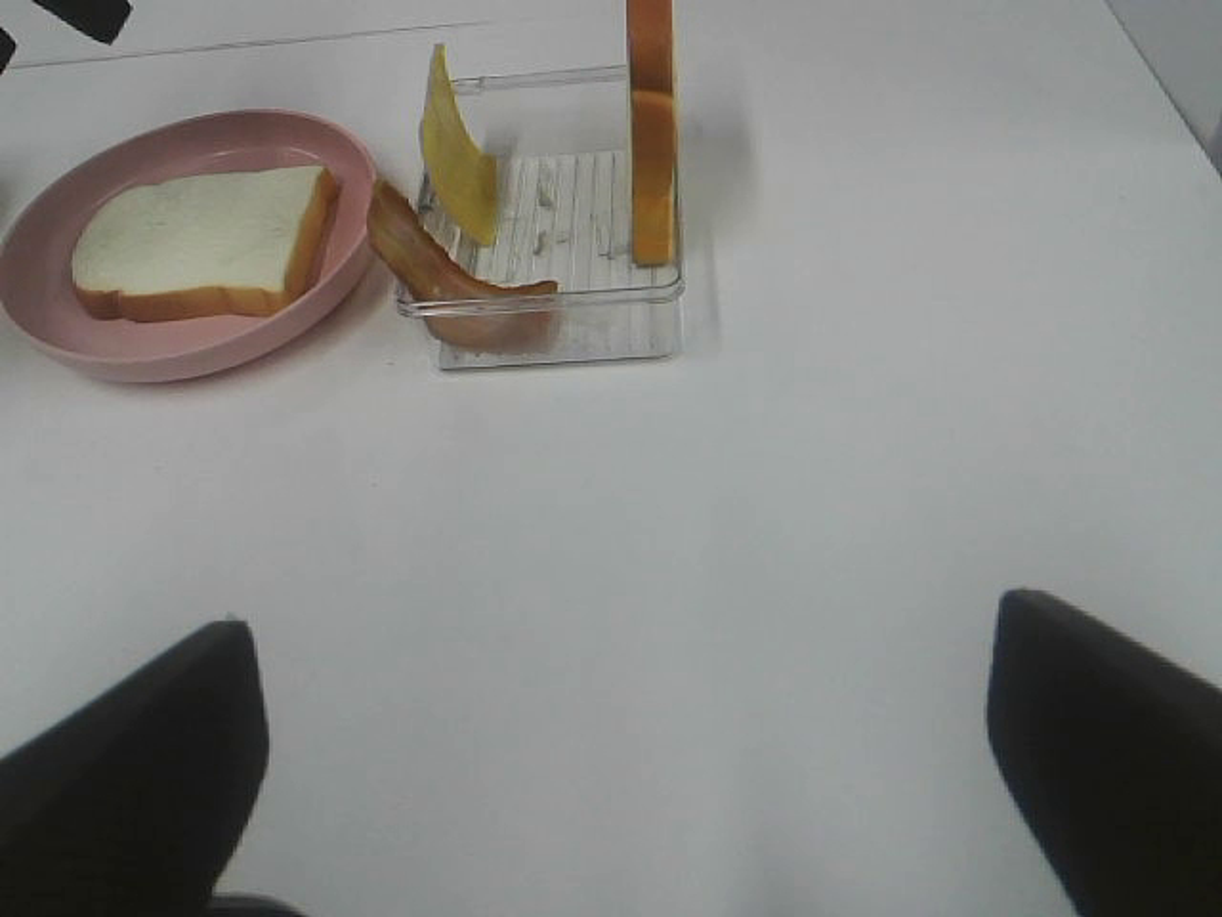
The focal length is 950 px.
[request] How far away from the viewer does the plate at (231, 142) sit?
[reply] Approx. 589 millimeters
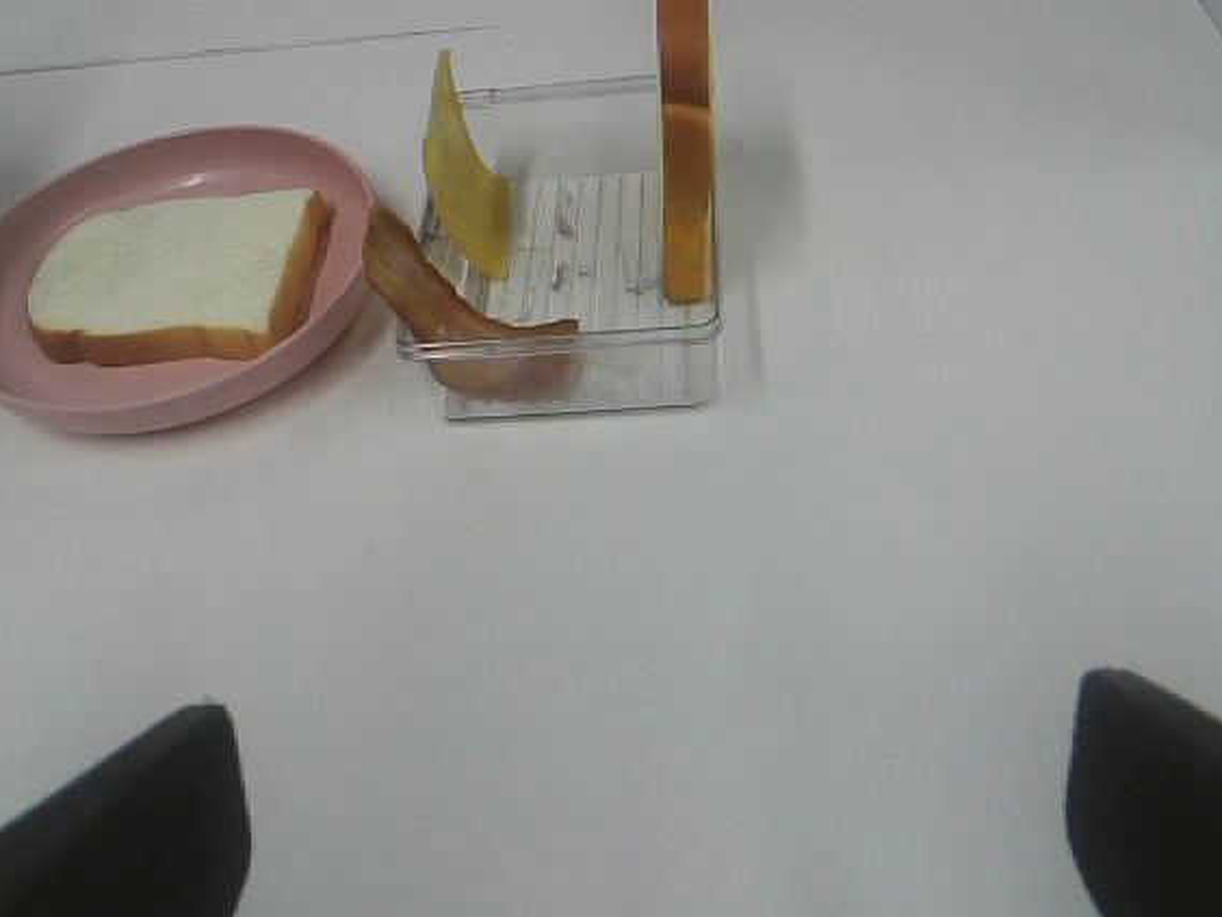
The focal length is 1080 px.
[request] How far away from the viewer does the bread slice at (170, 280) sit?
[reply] Approx. 509 millimeters
